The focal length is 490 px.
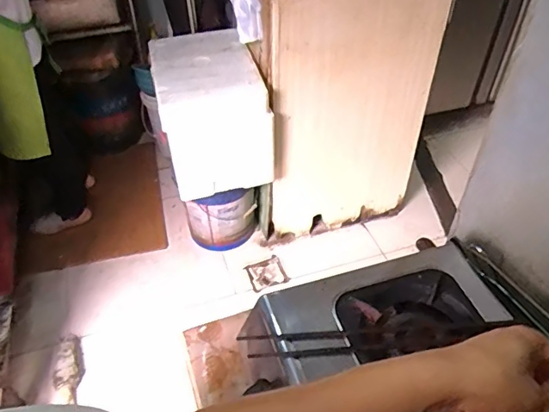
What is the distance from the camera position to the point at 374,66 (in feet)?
4.903

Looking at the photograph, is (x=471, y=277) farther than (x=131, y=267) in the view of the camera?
No

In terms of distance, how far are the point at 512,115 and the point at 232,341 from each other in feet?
1.711

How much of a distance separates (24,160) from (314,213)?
1.093 meters

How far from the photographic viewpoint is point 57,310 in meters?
1.696

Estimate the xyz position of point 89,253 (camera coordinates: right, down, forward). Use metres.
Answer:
(-0.763, 0.198, 2.005)

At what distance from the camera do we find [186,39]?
5.271 feet

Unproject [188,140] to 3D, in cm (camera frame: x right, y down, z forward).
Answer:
(-26.2, -20.0, 150.3)

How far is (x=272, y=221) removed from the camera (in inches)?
74.34

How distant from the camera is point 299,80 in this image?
4.815 ft

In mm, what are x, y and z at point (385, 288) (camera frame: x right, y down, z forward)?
(157, 117, 695)

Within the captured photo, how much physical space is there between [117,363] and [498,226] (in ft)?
4.429

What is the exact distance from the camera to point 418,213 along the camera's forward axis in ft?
6.781

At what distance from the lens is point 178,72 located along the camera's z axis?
1503mm

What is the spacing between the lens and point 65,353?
1.547m

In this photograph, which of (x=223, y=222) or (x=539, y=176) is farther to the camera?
(x=223, y=222)

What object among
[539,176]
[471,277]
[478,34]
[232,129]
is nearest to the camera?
[539,176]

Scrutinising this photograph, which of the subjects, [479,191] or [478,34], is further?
[478,34]

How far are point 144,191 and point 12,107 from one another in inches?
26.00

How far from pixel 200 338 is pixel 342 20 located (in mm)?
988

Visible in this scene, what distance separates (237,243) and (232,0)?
2.891 ft

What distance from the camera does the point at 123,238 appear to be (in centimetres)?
203.1

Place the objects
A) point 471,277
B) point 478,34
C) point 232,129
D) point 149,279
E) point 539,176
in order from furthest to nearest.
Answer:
point 478,34 > point 149,279 > point 232,129 > point 471,277 > point 539,176
